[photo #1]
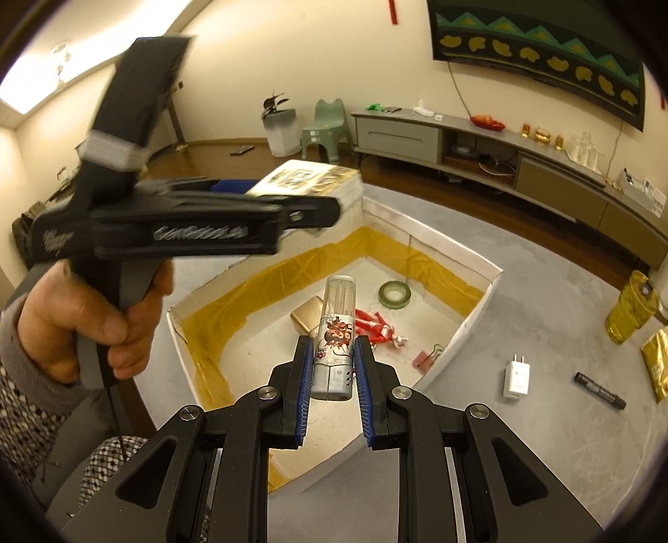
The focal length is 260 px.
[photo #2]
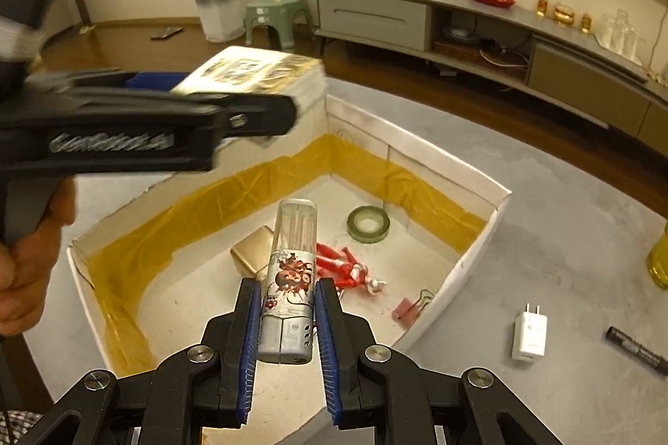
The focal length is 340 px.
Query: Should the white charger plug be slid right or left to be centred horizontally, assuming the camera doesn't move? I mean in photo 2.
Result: left
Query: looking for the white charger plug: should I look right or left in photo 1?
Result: right
